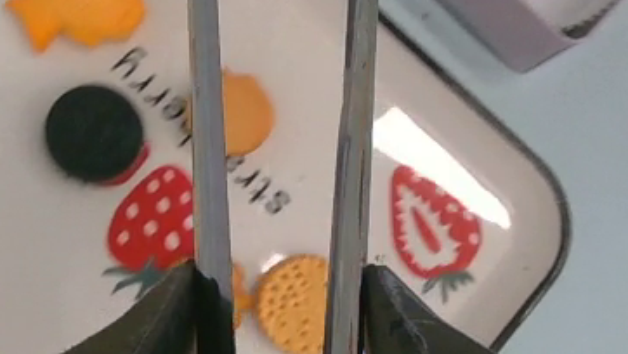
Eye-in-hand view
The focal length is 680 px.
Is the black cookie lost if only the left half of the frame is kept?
no
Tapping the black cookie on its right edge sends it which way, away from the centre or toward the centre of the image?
away from the centre
